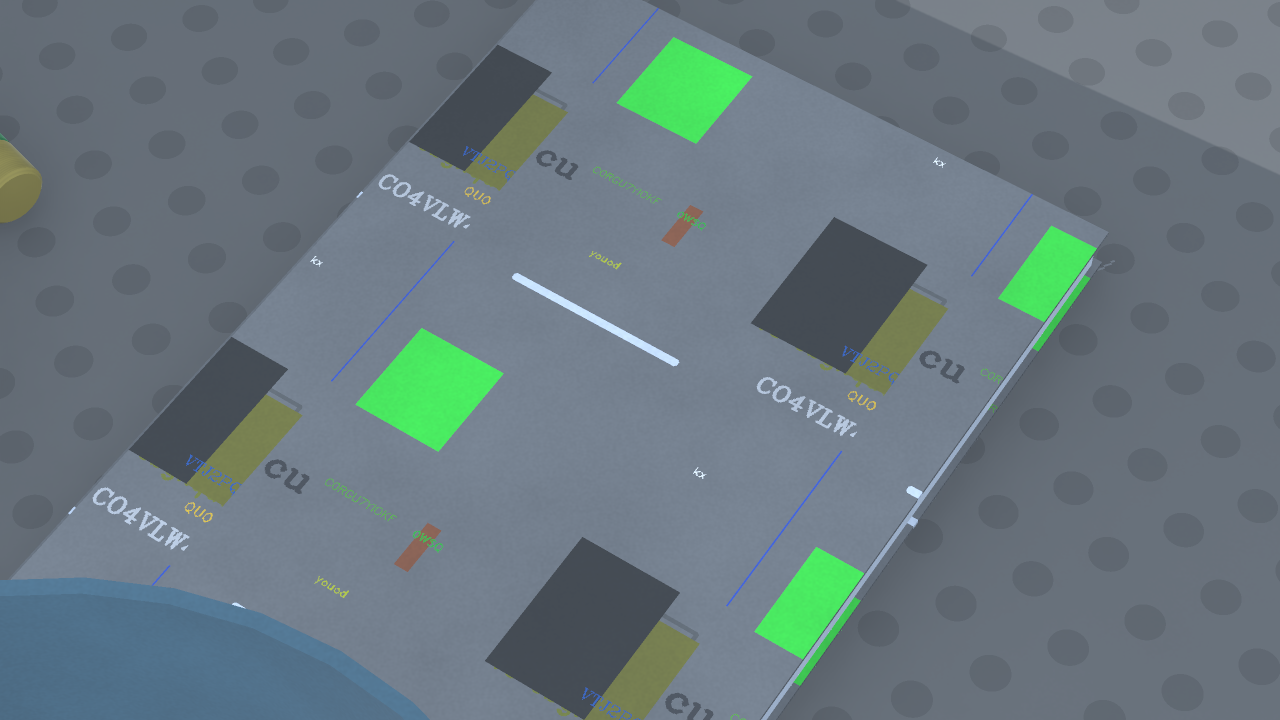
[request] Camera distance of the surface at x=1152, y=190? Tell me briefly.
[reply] From where the picture was taken, the surface at x=1152, y=190 is about 63.6 centimeters away.
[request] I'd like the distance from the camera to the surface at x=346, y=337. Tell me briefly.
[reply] The distance between the lens and the surface at x=346, y=337 is 59.8 centimeters.
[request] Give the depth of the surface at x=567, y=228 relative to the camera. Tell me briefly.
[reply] In this image, the depth of the surface at x=567, y=228 is roughly 61.5 centimeters.
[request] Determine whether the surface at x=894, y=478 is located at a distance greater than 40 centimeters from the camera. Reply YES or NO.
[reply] YES
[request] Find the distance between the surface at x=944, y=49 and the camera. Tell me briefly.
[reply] The camera is separated from the surface at x=944, y=49 by 65.9 centimeters.
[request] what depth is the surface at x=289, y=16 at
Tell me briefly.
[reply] Relative to the camera, the surface at x=289, y=16 sits at a depth of 66.4 centimeters.
